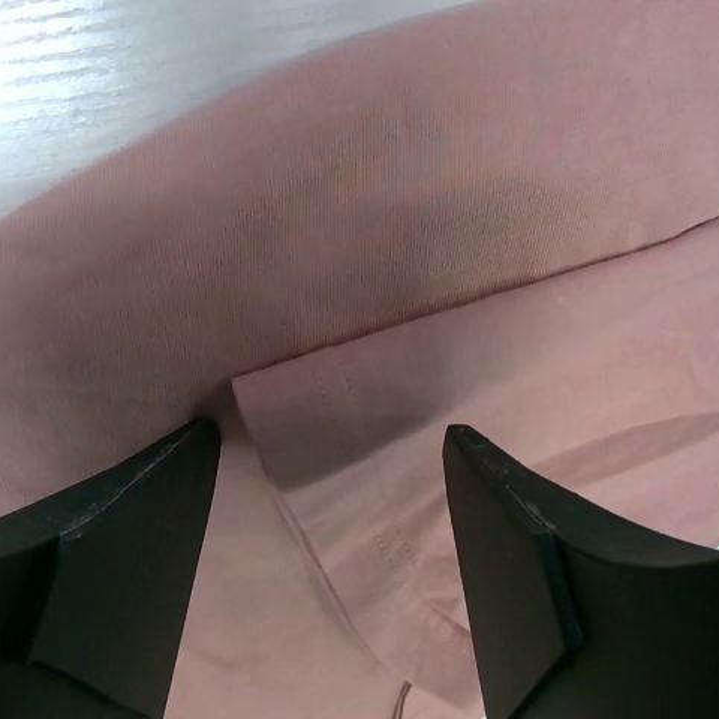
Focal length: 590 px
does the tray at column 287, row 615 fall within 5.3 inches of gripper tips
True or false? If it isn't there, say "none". none
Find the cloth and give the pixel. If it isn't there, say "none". column 403, row 195
